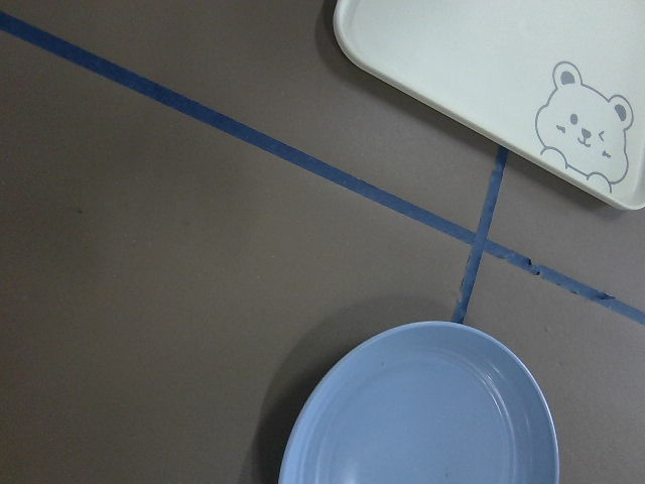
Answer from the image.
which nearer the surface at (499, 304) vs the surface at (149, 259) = surface at (149, 259)
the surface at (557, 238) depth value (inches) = 15
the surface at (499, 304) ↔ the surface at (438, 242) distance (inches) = 3
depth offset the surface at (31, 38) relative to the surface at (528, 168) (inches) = -4
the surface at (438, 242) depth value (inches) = 13
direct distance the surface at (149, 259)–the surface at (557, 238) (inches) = 12
